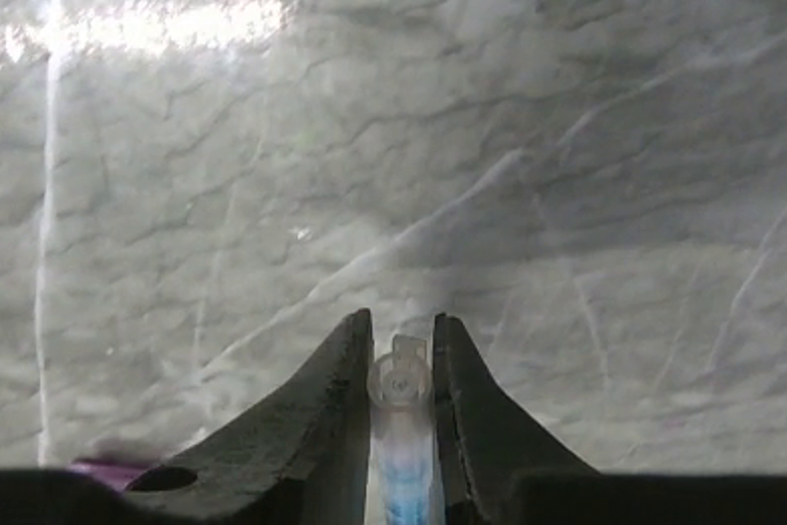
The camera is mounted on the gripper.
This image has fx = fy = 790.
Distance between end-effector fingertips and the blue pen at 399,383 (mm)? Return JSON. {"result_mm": 20}
